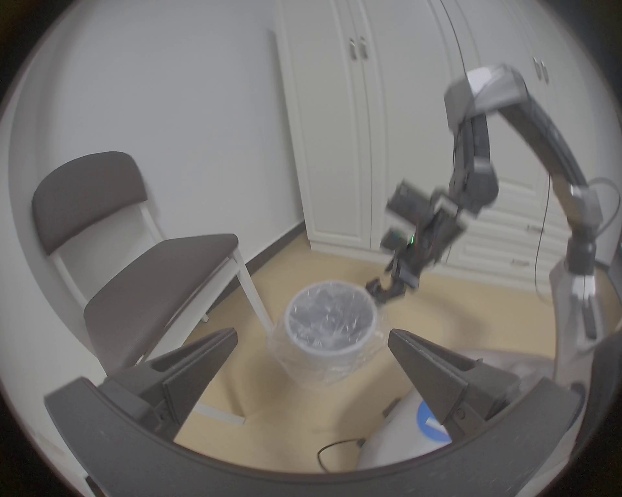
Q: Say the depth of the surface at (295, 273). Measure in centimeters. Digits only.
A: 94.0
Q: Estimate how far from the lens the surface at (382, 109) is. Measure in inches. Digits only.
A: 20.2
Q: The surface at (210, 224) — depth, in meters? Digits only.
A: 0.705
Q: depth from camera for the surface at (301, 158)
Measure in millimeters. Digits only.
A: 807
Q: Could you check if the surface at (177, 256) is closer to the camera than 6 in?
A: nope
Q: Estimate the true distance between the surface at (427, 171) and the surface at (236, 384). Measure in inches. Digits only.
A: 41.8
